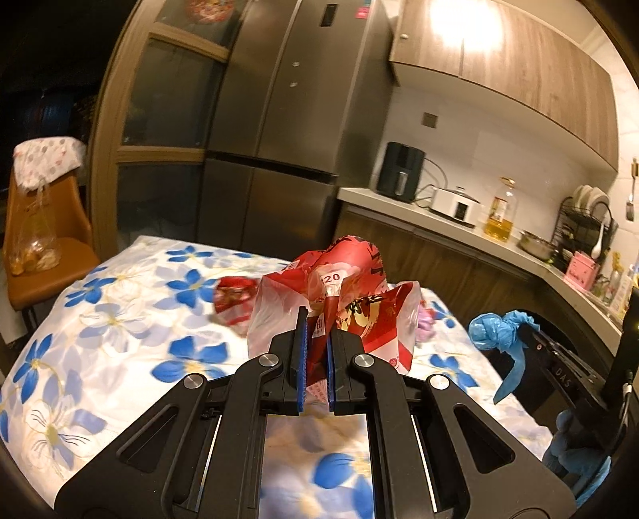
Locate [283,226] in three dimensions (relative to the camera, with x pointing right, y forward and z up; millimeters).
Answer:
(-139, 1000, 116)

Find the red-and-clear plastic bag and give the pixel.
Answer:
(344,303)

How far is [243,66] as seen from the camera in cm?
87.9

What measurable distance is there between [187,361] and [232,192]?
96.9 cm

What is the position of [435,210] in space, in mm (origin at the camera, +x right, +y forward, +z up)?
(600, 1118, 222)

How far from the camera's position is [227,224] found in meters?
1.125

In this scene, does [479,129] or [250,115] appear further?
[479,129]

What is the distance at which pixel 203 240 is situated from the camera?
1236 mm

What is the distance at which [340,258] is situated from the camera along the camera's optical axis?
0.401 feet

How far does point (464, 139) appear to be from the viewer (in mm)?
1157

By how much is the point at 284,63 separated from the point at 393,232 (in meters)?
0.866

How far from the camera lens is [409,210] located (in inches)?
35.10

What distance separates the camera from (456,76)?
2.627ft

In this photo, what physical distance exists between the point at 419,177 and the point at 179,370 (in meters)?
1.318

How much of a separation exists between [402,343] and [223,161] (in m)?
1.165

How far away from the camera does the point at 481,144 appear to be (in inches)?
44.00

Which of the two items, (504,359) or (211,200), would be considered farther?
(211,200)

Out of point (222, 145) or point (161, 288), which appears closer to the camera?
point (161, 288)
